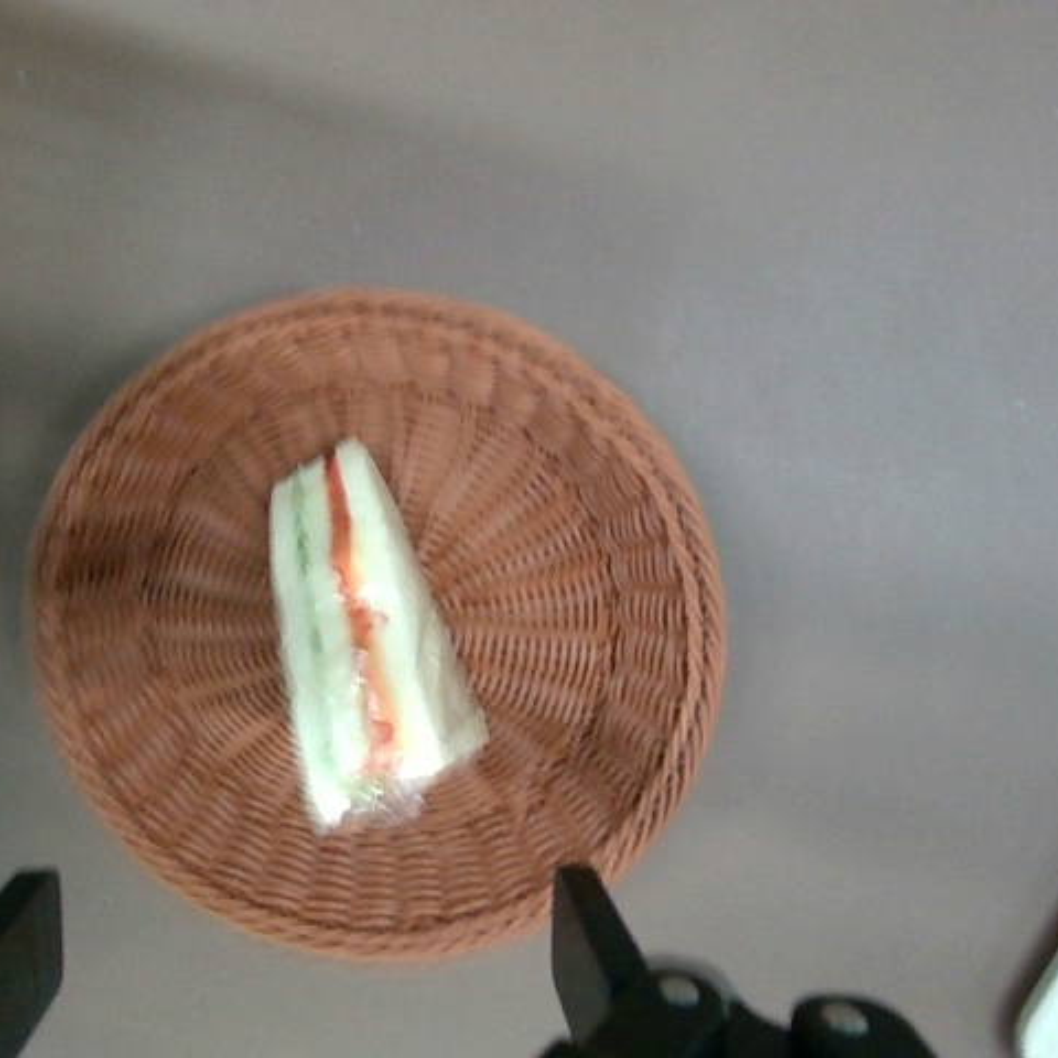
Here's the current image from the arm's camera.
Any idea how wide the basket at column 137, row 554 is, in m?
0.29 m or so.
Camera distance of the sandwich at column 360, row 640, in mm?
309 mm or so.
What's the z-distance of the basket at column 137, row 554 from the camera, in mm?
The depth is 389 mm.
